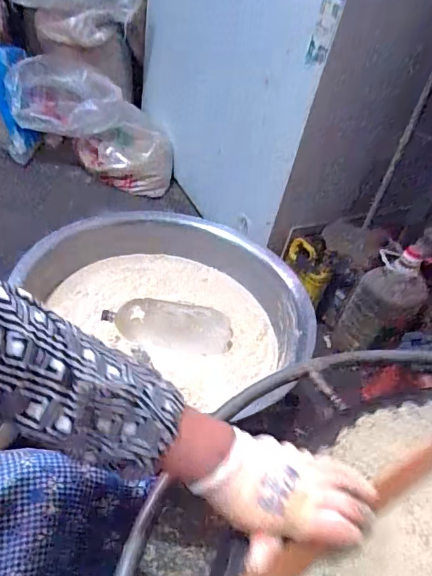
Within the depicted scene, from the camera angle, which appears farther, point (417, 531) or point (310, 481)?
point (417, 531)

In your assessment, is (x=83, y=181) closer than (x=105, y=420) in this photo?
No

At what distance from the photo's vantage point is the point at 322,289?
4.259ft

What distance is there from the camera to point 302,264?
1301mm

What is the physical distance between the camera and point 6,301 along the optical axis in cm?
28.8

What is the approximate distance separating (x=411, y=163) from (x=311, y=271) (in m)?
0.329

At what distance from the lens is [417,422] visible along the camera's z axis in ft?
1.714

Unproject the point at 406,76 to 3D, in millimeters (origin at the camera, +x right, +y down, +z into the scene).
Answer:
(437, -480, 1257)

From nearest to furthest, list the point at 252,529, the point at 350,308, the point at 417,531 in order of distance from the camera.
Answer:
the point at 252,529, the point at 417,531, the point at 350,308

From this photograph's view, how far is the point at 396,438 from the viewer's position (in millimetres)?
505

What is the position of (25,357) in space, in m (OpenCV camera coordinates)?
(-0.124, 0.045, 0.282)

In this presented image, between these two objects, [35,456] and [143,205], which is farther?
[143,205]

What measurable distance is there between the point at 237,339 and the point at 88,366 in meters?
0.591

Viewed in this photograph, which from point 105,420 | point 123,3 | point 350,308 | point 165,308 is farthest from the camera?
point 123,3

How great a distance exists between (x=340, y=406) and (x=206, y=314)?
294mm

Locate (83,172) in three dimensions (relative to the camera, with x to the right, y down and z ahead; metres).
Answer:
(-0.507, -0.416, 1.778)

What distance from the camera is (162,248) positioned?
3.435ft

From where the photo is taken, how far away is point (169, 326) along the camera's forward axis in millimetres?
850

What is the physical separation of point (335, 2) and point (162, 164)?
86.3 cm

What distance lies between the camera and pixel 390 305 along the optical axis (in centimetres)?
123.5

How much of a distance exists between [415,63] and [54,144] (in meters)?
1.160

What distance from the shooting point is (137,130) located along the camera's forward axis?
1.721 metres

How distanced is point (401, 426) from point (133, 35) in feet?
5.546
